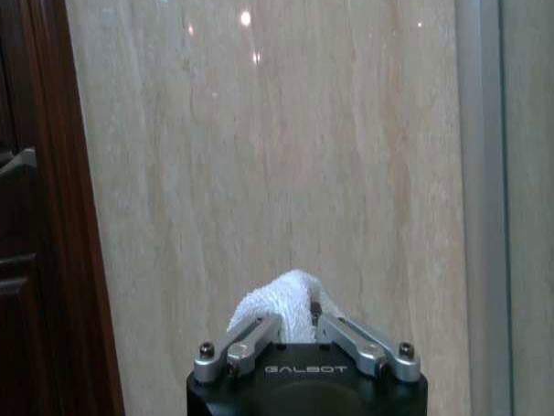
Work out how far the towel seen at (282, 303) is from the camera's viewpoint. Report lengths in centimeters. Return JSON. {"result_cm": 16.8}
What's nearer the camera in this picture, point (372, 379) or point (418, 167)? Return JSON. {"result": "point (372, 379)"}
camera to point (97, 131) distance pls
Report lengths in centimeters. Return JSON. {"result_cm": 40.1}
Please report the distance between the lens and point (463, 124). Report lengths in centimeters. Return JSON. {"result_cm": 37.1}
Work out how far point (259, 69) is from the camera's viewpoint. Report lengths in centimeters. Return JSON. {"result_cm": 38.7}
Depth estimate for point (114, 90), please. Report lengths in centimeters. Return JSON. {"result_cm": 39.7}
